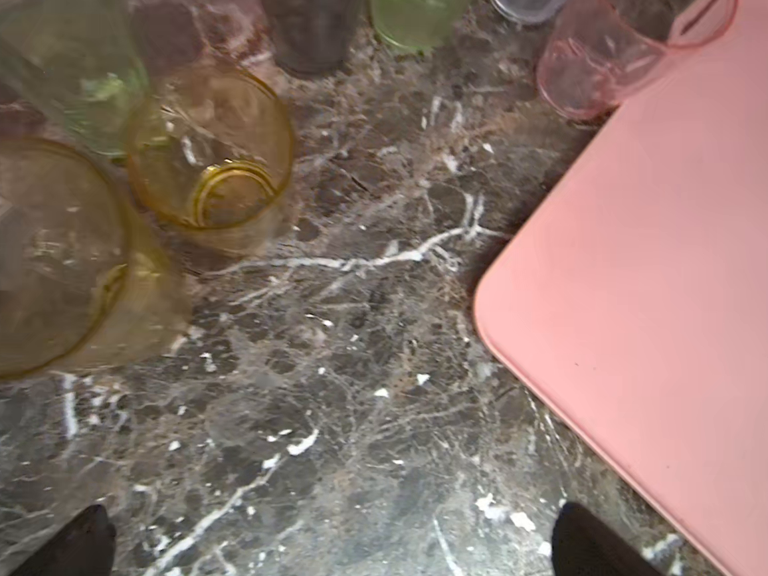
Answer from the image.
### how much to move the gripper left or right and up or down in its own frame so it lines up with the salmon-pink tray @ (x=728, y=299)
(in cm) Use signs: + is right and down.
28.2, 6.8

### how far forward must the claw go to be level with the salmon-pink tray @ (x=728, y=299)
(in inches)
8.1

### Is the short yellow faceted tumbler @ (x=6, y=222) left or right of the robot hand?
left

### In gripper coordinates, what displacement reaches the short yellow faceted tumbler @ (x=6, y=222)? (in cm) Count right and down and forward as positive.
-12.0, -2.7, 10.0

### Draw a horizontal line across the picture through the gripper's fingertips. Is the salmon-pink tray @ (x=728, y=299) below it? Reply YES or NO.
NO.

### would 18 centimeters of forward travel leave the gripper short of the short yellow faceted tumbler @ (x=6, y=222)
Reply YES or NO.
NO.

